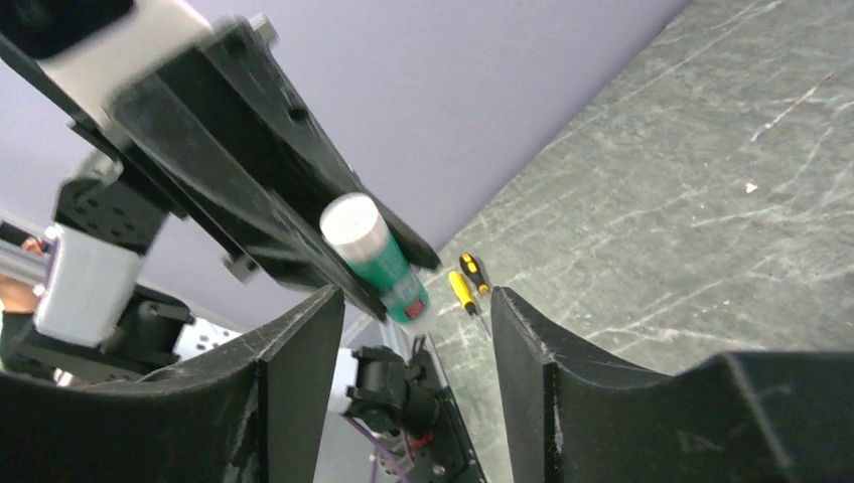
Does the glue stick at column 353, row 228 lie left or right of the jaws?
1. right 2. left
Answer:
2.
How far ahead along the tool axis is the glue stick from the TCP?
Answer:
1.3 centimetres
